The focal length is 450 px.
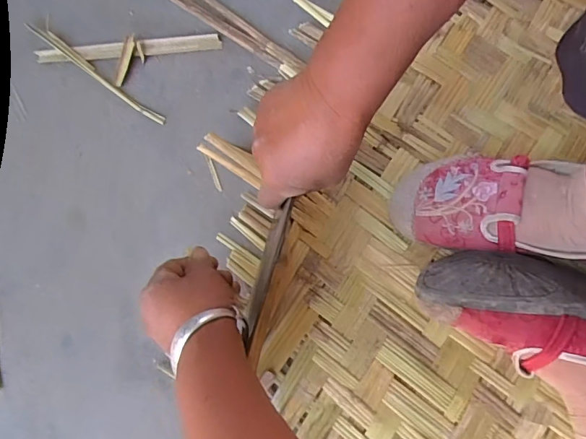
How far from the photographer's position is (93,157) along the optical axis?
483mm

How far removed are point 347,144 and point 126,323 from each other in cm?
28.6

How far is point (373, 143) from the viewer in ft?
1.541

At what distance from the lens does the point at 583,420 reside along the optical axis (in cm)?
36.7

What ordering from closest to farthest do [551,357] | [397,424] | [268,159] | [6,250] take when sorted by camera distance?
1. [268,159]
2. [551,357]
3. [397,424]
4. [6,250]

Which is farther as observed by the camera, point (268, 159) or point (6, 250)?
point (6, 250)

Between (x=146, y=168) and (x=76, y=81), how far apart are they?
0.132 m

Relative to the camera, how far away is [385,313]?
431 mm

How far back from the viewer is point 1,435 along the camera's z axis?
419 millimetres

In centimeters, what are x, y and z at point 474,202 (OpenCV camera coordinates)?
(16.4, -1.5, 40.5)

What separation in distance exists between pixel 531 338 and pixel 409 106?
256mm

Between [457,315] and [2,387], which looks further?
[2,387]

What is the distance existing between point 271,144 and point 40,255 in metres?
0.286

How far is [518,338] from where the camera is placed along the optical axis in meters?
0.365

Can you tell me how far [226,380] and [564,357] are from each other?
0.899ft

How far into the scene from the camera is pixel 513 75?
1.575 feet

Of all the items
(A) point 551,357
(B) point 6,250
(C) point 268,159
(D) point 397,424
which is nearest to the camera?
(C) point 268,159

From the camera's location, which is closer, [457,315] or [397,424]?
[457,315]

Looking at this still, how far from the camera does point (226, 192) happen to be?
0.468 meters

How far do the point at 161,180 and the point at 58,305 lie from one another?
6.30 inches

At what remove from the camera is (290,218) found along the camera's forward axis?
450mm

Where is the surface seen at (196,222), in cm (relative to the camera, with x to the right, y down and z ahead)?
(-10.0, 0.3, 46.5)

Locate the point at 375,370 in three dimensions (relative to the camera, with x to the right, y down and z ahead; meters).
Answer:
(0.077, 0.140, 0.418)
